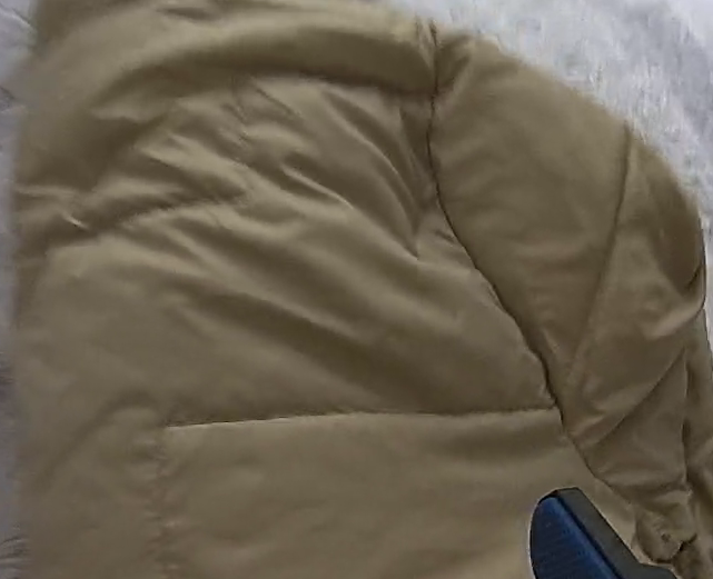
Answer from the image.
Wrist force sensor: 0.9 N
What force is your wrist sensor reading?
My wrist sensor is reading 0.9 N.
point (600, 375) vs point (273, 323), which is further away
point (600, 375)
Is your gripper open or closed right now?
Can't tell; only one fingertip shows.
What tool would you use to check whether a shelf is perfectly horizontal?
A spirit level.
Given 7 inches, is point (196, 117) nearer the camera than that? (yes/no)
no
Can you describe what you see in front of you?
A tan padded garment with seams and plenty of wrinkles fills most of my view. It is lying on a pale, fluffy surface that shows around its edges. A blue and black piece, which looks like part of my gripper, pokes in at the lower right.
